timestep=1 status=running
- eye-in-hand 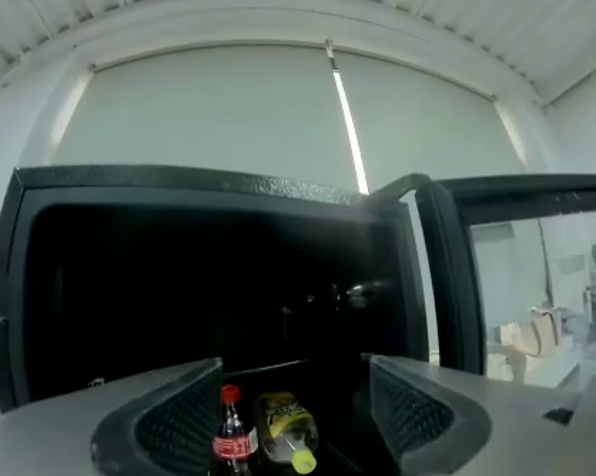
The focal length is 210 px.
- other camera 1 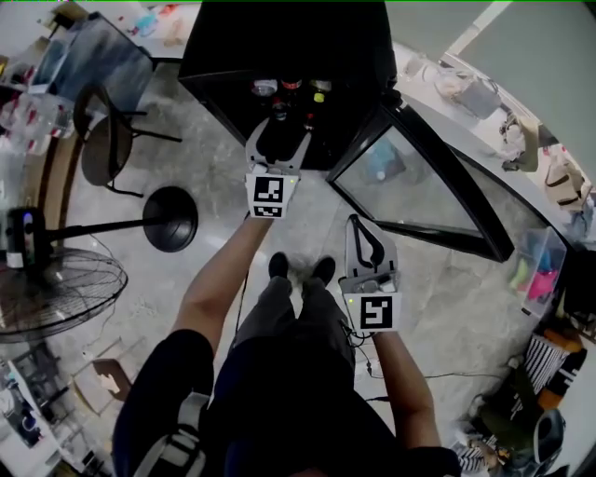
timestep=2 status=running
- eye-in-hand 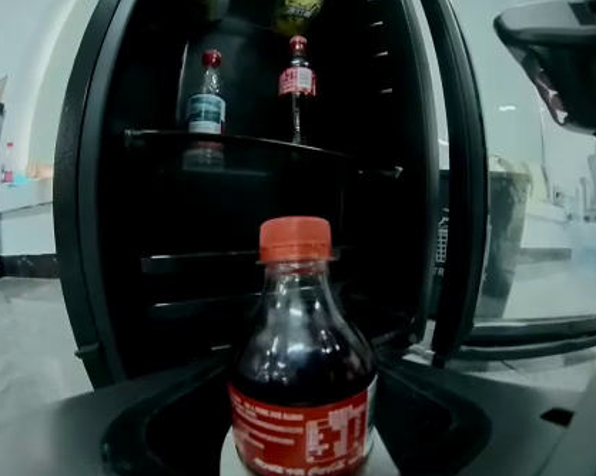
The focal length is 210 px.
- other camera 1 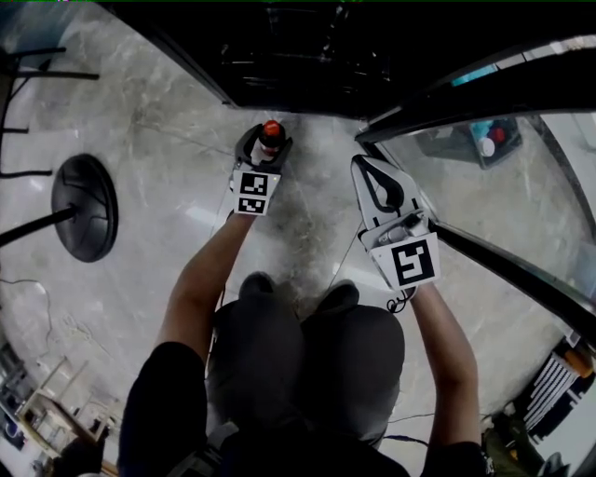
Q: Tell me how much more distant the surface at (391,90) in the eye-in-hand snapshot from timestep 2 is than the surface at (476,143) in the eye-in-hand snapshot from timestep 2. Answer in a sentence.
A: The gap is 8.7 cm.
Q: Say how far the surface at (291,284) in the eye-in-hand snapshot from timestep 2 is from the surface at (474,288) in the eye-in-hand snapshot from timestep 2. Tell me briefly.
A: Around 22.7 cm, point to point.
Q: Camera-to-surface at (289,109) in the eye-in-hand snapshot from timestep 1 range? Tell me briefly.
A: 114.2 cm or so.
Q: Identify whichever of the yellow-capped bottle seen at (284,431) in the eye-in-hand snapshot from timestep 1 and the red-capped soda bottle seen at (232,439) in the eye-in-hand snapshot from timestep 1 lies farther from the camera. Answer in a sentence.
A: The yellow-capped bottle, it's more distant.
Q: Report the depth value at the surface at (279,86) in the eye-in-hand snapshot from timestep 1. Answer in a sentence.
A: The depth is 118.3 cm.
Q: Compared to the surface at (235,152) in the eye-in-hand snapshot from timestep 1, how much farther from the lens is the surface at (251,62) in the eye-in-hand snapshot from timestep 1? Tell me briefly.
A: 19.7 cm, approximately.
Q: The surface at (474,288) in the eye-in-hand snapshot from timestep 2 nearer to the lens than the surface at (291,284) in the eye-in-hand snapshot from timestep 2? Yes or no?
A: no
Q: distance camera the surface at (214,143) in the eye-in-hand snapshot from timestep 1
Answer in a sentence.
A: The surface at (214,143) in the eye-in-hand snapshot from timestep 1 sits about 102.9 cm away.
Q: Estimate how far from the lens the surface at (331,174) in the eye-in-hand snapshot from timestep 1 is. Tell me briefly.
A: About 106.2 cm.
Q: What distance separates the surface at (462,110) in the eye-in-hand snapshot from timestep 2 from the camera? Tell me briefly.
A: Close to 18.9 cm.
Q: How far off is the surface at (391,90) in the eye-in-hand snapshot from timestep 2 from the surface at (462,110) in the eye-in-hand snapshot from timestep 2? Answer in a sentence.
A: I'd say 12.1 cm.
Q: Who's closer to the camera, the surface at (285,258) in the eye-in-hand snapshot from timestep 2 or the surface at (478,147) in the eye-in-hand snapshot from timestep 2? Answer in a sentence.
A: The surface at (285,258) in the eye-in-hand snapshot from timestep 2 is the nearer one.
